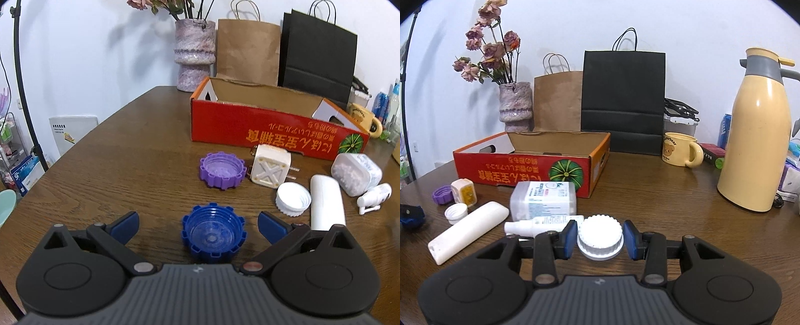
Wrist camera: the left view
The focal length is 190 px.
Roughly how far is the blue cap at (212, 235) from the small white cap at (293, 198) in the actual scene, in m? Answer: 0.097
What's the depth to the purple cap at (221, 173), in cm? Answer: 21.2
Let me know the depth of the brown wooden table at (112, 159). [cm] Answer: 25.4
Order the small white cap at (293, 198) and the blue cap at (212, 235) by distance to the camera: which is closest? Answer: blue cap
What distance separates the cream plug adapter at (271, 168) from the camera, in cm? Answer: 20.2
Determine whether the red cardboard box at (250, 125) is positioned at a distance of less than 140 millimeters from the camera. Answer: Nope
